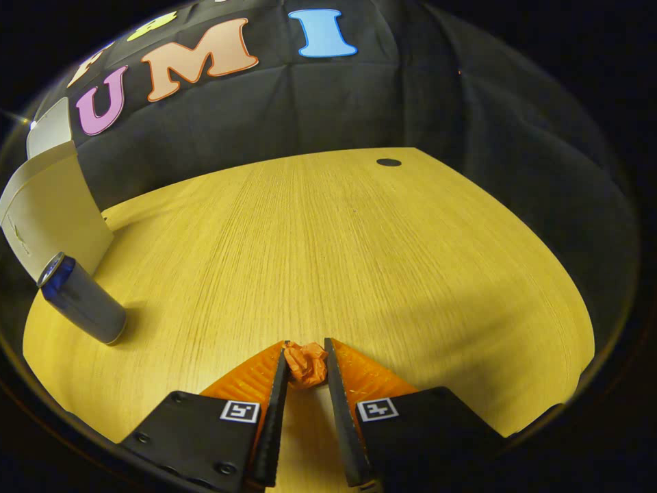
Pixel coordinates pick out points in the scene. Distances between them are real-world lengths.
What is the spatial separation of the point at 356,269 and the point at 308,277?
4.6cm

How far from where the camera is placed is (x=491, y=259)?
0.209 meters

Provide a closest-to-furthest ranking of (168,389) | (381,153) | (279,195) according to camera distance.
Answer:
(168,389)
(279,195)
(381,153)

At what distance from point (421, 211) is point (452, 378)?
0.774ft

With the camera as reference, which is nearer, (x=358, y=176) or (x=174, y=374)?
(x=174, y=374)

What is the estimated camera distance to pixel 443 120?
551mm

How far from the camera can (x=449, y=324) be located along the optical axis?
0.153 m

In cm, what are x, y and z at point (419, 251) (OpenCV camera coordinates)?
(9.6, 0.4, 22.5)

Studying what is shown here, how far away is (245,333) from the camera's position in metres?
0.158

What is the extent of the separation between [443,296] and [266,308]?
155 millimetres

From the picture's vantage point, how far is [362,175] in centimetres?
39.2

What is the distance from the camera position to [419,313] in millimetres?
165

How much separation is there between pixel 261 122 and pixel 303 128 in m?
0.118

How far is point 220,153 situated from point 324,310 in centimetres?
61.6

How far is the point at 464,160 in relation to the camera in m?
0.660

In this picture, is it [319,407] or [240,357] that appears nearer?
[319,407]

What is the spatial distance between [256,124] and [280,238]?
1.568 feet

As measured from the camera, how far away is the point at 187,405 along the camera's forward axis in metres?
0.051

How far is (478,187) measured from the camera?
0.359 meters

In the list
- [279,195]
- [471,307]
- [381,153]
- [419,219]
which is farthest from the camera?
[381,153]

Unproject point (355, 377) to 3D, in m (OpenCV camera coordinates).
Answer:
(0.016, 0.073, 0.095)

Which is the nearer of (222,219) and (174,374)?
(174,374)

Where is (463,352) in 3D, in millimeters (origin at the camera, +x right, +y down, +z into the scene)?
(108, 86, 132)
